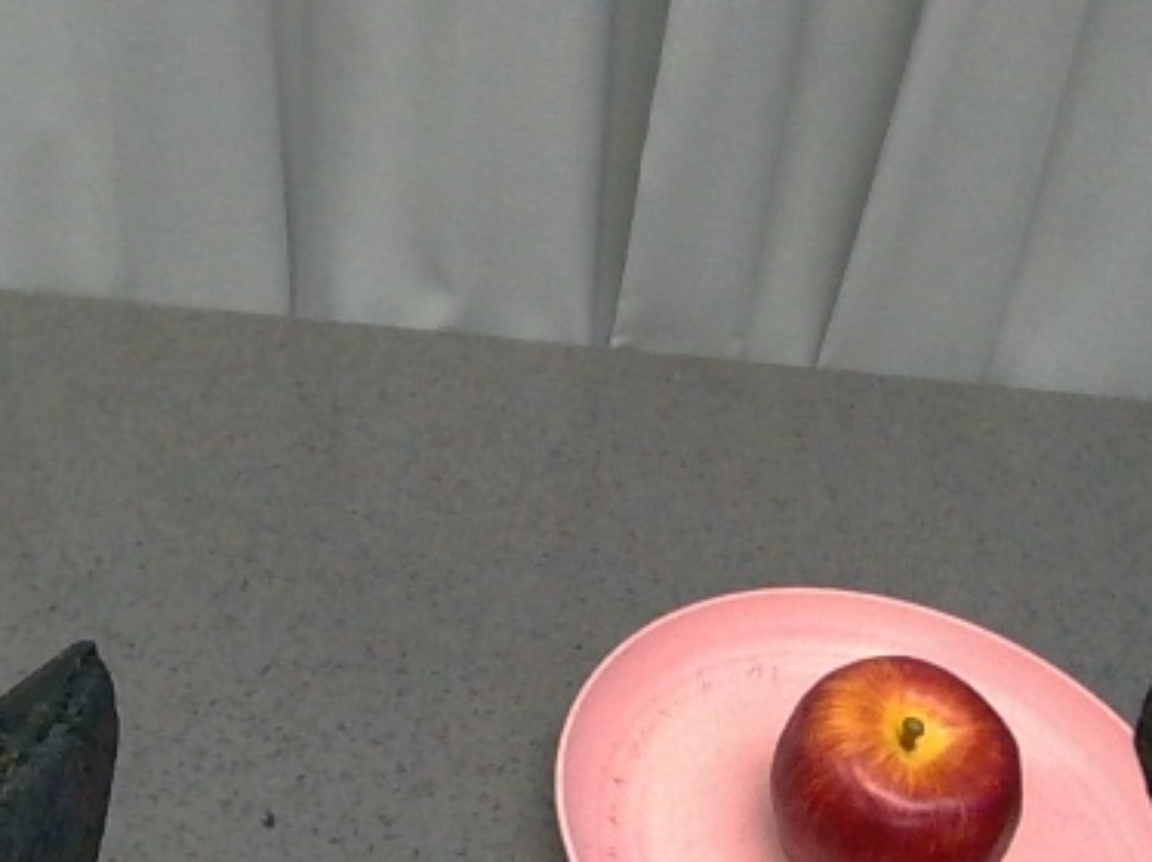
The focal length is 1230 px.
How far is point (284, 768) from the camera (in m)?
0.46
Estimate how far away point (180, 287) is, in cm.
76.8
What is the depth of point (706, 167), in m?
0.68
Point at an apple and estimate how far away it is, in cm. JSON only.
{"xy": [897, 792], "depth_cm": 37.8}
